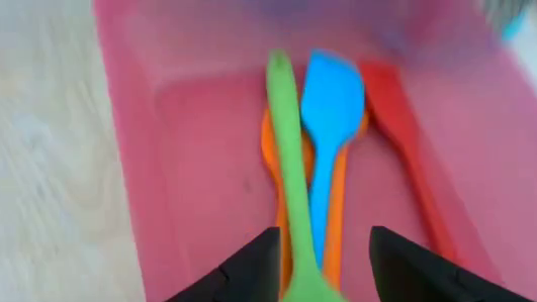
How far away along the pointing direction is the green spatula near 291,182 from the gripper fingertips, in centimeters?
about 6.2 cm
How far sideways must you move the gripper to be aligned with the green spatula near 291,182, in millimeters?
left 11 mm
